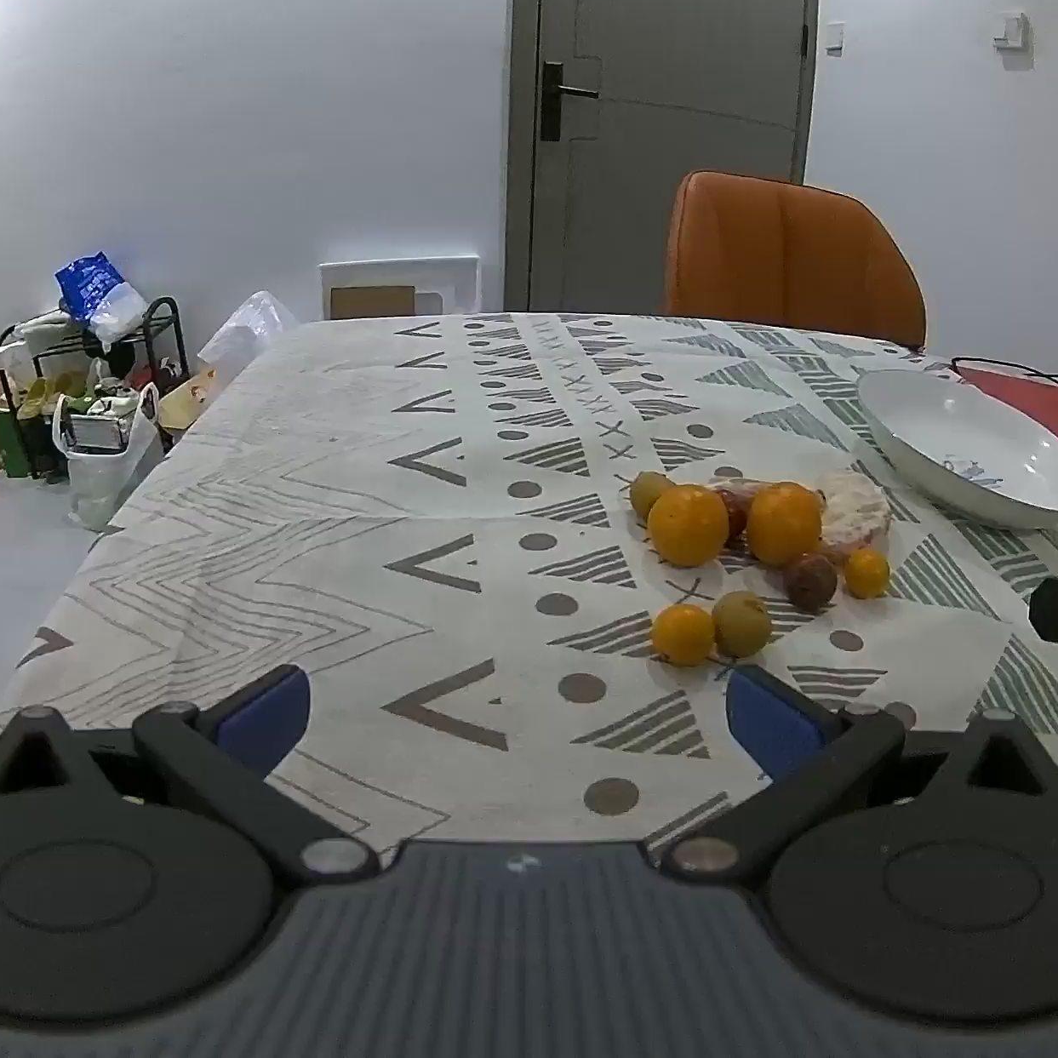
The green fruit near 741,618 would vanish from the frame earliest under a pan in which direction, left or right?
Left
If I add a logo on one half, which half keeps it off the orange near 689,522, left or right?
Left
